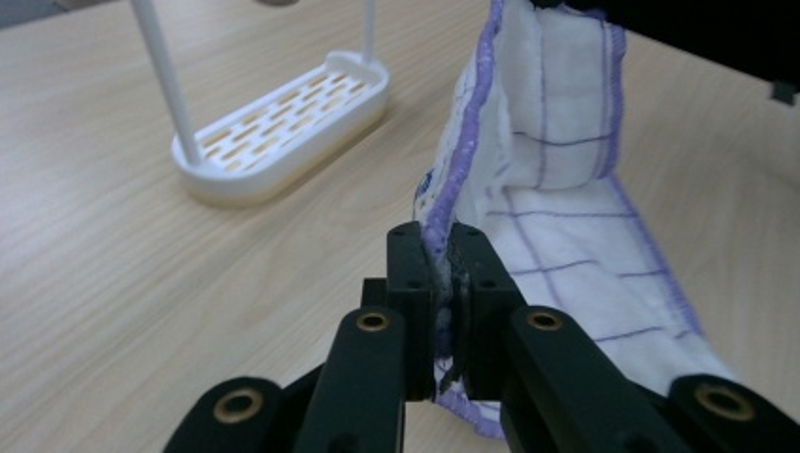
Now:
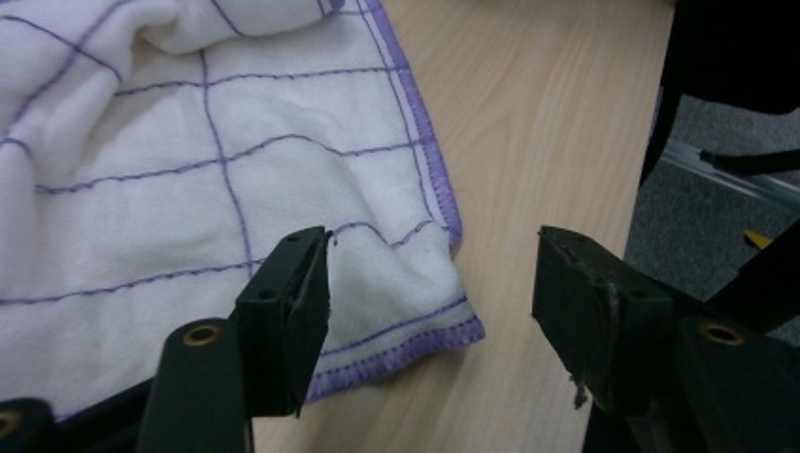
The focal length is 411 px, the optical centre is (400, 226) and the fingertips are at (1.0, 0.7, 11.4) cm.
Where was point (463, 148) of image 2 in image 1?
[688, 278]
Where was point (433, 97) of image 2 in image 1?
[659, 239]
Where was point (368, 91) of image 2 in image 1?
[616, 230]
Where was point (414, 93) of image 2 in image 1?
[647, 235]
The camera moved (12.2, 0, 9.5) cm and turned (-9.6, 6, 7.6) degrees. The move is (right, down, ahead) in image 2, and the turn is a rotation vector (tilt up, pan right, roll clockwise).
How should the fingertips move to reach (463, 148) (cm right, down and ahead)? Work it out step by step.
In image 1: (688, 278)
Lens distortion: small
Corrected for the turn = (688, 278) rotated by (9.6, -6, -7.6) degrees = (628, 175)
Disparity in x = 628 - 463 = 165 px
Pixels from centre = 628 - 400 = 228 px
Depth = (focal length · move right - pixels from centre · move ahead) / disparity = (411 · 12.2 - 228 · 9.5) / 165 = (5014.2 - 2166) / 165 = 2848.2 / 165 = 17.3 cm
Right of the camera = (x - centre x) · depth / focal length = (463 - 400) · 17.3 / 411 = 2.7 cm
Down from the camera = (y - centre y) · depth / focal length = (148 - 226) · 17.3 / 411 = -3.3 cm
From the fingertips = (right, down, depth) - fingertips = (2.7, -3.3, 17.3) - (1.0, 0.7, 11.4) = (1.7, -4.0, 5.9) cm
Would closing now pinch that exact spot? no
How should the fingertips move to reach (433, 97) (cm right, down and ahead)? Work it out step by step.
In image 1: (659, 239)
Lens distortion: small
Corrected for the turn = (659, 239) rotated by (9.6, -6, -7.6) degrees = (601, 141)
Disparity in x = 601 - 433 = 168 px
Pixels from centre = 601 - 400 = 201 px
Depth = (focal length · move right - pixels from centre · move ahead) / disparity = (411 · 12.2 - 201 · 9.5) / 168 = (5014.2 - 1909.5) / 168 = 3104.7 / 168 = 18.5 cm
Right of the camera = (x - centre x) · depth / focal length = (433 - 400) · 18.5 / 411 = 1.5 cm
Down from the camera = (y - centre y) · depth / focal length = (97 - 226) · 18.5 / 411 = -5.8 cm
From the fingertips = (right, down, depth) - fingertips = (1.5, -5.8, 18.5) - (1.0, 0.7, 11.4) = (0.5, -6.5, 7.1) cm
Would closing now pinch that exact spot? no
